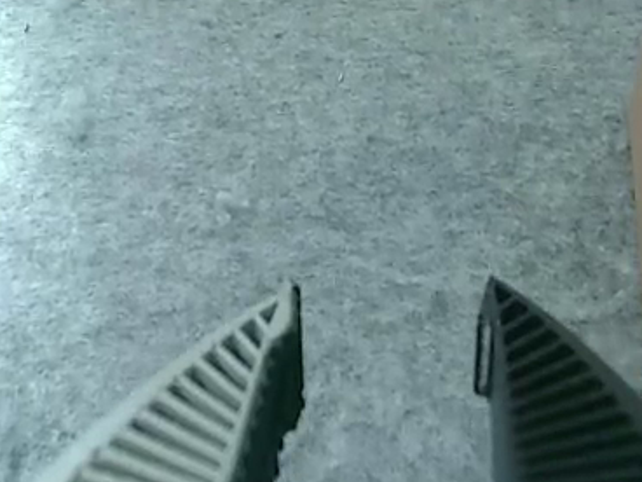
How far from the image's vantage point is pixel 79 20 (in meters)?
0.392

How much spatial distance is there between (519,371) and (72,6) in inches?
14.28

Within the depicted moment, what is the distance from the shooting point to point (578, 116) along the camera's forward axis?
31.5 cm

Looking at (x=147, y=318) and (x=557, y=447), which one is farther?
(x=147, y=318)

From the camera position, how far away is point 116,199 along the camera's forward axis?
0.304 m

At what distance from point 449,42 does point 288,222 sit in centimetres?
13.1

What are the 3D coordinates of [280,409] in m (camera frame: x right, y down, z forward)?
(-0.006, 0.023, 0.111)

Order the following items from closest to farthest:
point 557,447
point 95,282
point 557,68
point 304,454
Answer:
point 557,447 < point 304,454 < point 95,282 < point 557,68

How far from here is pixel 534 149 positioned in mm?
303

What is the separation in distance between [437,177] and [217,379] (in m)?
0.205

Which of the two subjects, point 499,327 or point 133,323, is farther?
point 133,323

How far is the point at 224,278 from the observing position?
27.4 centimetres

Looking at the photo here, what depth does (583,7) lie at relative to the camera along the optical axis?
1.207ft

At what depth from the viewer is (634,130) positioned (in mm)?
293

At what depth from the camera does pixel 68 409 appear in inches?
9.67

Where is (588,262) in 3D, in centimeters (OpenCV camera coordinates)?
(9.1, 0.8, 26.3)

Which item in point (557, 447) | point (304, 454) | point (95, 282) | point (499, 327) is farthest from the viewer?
point (95, 282)

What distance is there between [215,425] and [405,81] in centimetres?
26.3

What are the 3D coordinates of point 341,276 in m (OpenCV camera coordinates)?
(0.007, 0.012, 0.269)

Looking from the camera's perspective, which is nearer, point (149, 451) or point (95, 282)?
point (149, 451)

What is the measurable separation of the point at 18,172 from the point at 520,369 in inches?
10.46

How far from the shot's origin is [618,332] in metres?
0.244
